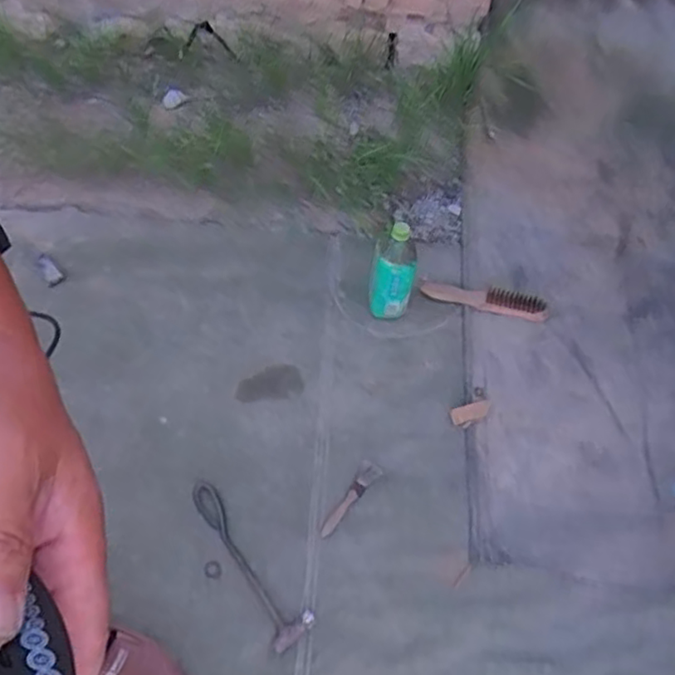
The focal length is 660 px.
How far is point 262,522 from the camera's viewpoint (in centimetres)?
109.2

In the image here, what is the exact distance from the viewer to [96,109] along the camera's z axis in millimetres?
1691

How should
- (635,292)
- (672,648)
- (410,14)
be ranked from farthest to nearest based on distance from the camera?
(410,14), (635,292), (672,648)

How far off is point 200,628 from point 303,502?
0.247 metres

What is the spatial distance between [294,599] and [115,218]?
3.107 feet

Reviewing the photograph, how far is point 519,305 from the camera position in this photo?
4.127ft

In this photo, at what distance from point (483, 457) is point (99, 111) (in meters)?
1.277

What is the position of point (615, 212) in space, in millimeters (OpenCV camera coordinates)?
(562, -253, 1333)

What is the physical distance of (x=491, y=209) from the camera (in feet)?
4.562

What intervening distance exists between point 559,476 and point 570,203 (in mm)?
576

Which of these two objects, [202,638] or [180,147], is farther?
[180,147]

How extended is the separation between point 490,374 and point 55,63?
1381mm

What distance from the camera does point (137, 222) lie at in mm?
1500

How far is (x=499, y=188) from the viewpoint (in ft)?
4.674

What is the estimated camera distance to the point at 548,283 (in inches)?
52.14

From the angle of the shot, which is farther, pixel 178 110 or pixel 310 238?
pixel 178 110

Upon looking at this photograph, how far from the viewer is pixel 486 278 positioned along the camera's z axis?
1383mm

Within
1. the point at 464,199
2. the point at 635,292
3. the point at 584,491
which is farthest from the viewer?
the point at 464,199

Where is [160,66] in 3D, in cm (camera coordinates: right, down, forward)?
(-45.4, -69.8, 171.8)

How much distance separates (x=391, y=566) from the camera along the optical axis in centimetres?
104.7

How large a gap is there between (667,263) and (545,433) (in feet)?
1.452

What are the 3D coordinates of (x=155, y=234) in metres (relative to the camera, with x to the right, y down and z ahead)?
(-0.398, -0.226, 1.461)
